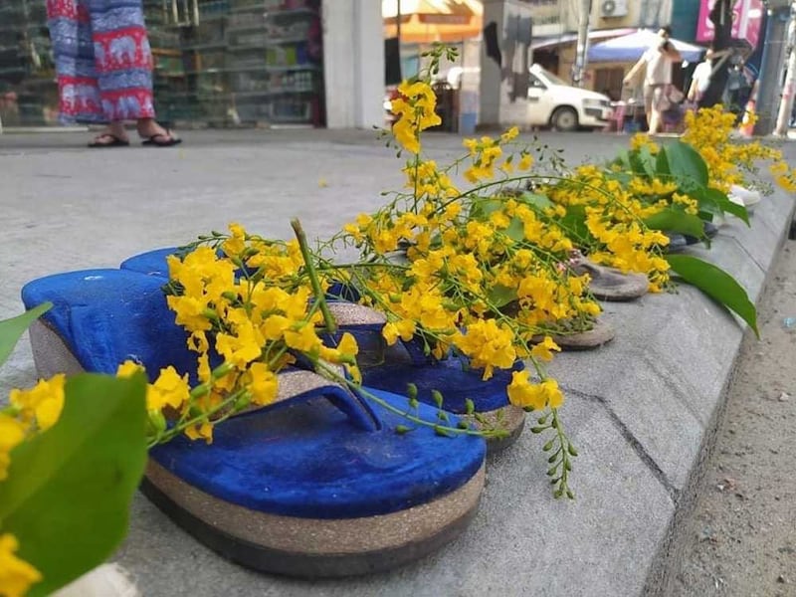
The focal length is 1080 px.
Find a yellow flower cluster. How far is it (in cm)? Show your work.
Location: (472, 265)
Edges: (382, 209), (583, 328)
Apparent span = sqrt((583 - 382)^2 + (328 - 209)^2) = 234 px
Physical span: about 11.7 cm
Distance = focal length * physical span / apparent span = 1080 * 11.7 / 234 = 54.0 cm
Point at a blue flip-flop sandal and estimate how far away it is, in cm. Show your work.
Location: (273, 453)
Edges: (26, 305), (448, 540)
Apparent span = sqrt((448 - 26)^2 + (540 - 305)^2) = 483 px
Physical span: about 17.4 cm
Distance = focal length * physical span / apparent span = 1080 * 17.4 / 483 = 38.9 cm
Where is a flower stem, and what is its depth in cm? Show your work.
Location: (313, 276)
Edges: (294, 218), (332, 332)
Apparent span = sqrt((332 - 294)^2 + (332 - 218)^2) = 120 px
Physical span: about 4.7 cm
Distance = focal length * physical span / apparent span = 1080 * 4.7 / 120 = 42.3 cm
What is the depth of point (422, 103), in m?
0.53
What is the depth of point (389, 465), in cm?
38.7
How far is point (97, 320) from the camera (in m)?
0.45
